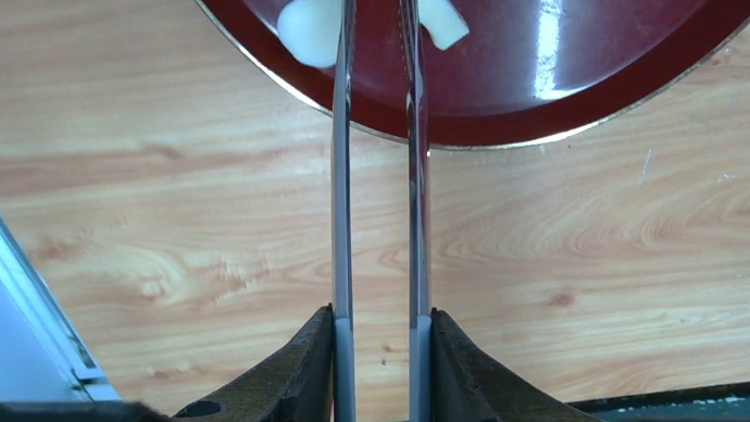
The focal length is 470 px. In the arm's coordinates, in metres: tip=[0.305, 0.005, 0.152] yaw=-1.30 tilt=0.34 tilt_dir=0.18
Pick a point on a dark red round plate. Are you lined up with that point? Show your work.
Dark red round plate: pixel (560, 58)
Going straight down, the gripper lands at: (376, 162)
Offset right in the image ≈ 0.093 m
Offset up in the image ≈ 0.058 m
Image right, in the arm's axes = (cos(yaw), sin(yaw)) = (cos(-1.30), sin(-1.30)) = (0.267, -0.964)
Image up, in the arm's axes = (-sin(yaw), cos(yaw)) = (0.964, 0.267)
Move = offset right × image right + offset up × image up = 0.093 × (0.267, -0.964) + 0.058 × (0.964, 0.267) = (0.081, -0.074) m
New position = tip + move = (0.305, 0.005) + (0.081, -0.074) = (0.386, -0.069) m
Length of the move = √(0.081² + (-0.074)²) = 0.110 m
Lined up (within 0.02 m)? 0.110 ≥ 0.02, so no
